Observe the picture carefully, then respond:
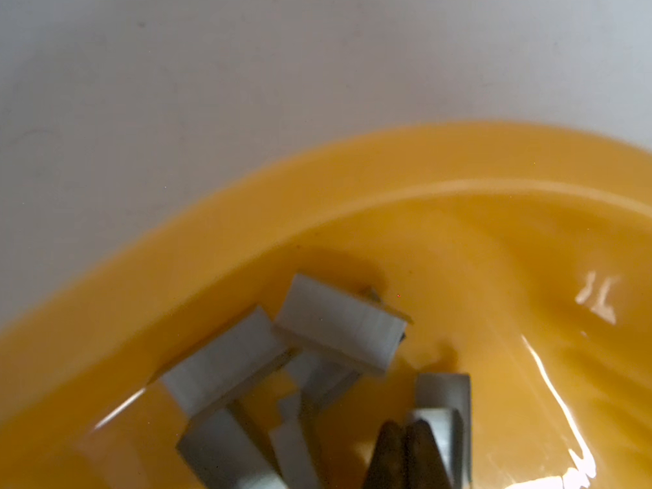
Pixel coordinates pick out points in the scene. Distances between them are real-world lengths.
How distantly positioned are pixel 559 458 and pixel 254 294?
0.279 ft

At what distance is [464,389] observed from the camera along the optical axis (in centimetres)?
10.3

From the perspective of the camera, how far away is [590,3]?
0.306 ft

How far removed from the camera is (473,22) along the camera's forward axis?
9.4 centimetres

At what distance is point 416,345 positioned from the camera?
103 mm

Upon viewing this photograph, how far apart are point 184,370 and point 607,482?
107mm

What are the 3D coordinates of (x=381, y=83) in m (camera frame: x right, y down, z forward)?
(0.013, -0.035, 0.096)

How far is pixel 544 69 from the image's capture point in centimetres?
9.6

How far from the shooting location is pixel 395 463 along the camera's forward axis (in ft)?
0.27

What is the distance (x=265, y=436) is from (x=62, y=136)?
72 mm

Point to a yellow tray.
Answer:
(457, 150)

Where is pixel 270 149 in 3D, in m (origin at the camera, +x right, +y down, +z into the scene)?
(-0.011, -0.020, 0.098)

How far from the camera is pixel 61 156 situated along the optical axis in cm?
9.6

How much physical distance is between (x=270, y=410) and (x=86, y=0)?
0.09 metres

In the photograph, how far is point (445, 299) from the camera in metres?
0.10
